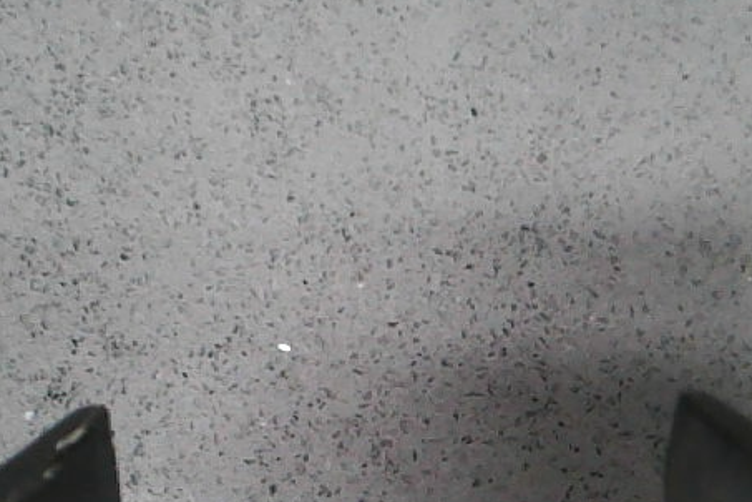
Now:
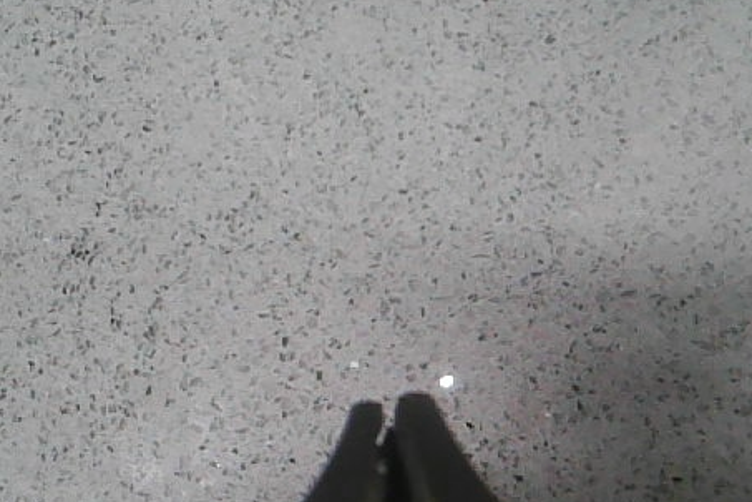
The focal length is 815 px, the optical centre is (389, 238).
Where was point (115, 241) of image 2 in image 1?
[93, 383]
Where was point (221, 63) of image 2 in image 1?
[201, 186]
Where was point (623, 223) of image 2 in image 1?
[619, 359]
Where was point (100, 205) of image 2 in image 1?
[76, 343]
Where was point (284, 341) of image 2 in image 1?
[272, 491]
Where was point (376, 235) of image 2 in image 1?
[365, 373]
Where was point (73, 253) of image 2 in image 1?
[49, 396]
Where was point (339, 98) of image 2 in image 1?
[325, 224]
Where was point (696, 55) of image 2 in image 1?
[691, 177]
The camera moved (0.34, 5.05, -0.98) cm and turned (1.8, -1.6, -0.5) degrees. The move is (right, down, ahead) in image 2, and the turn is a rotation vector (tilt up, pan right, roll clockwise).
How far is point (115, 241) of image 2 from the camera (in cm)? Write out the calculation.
Same point in image 1: (93, 383)
Lens distortion: small
With the camera's turn undone = (93, 383) rotated by (-1.8, 1.6, 0.5) degrees = (115, 406)
Shift in y = 406 - 241 = 165 px
Pixels from centre = 406 - 238 = 168 px
Depth = (focal length × move down - pixels from centre × move ahead) / shift = (815 × 5.05 - 168 × (-0.98)) / 165 = (4115.75 - (-164.64)) / 165 = 4280.39 / 165 = 25.9 cm
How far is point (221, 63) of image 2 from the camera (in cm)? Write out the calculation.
Same point in image 1: (201, 186)
Lens distortion: small
With the camera's turn undone = (201, 186) rotated by (-1.8, 1.6, 0.5) degrees = (225, 210)
Shift in y = 210 - 63 = 147 px
Pixels from centre = 210 - 238 = -28 px
Depth = (focal length × move down - pixels from centre × move ahead) / shift = (815 × 5.05 - (-28) × (-0.98)) / 147 = (4115.75 - 27.44) / 147 = 4088.31 / 147 = 27.8 cm
